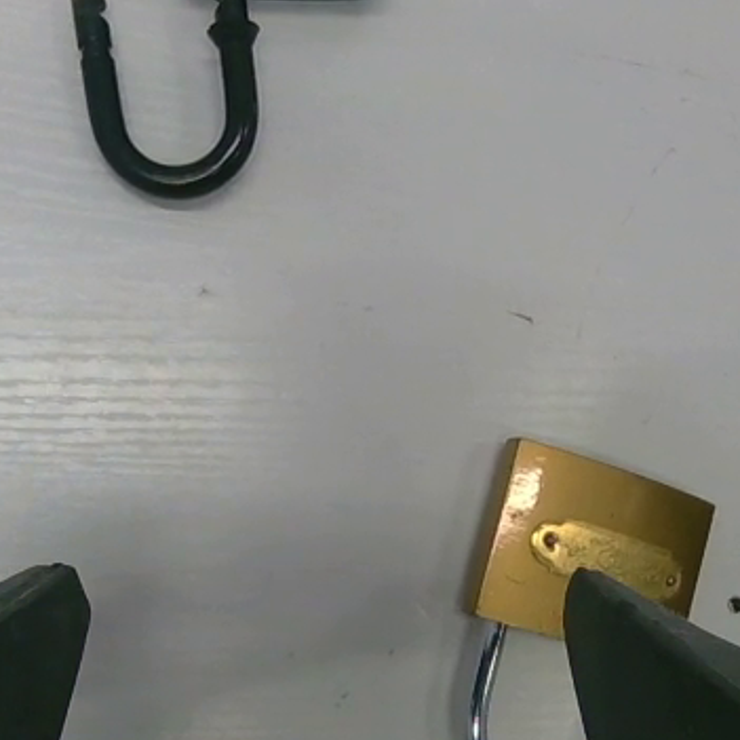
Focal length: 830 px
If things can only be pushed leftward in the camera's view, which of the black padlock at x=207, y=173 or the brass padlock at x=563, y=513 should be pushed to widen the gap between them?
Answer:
the black padlock
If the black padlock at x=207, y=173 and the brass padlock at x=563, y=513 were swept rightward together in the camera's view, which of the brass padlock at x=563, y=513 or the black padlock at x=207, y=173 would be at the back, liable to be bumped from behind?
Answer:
the black padlock
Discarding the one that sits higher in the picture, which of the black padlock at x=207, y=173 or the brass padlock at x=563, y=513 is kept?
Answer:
the brass padlock
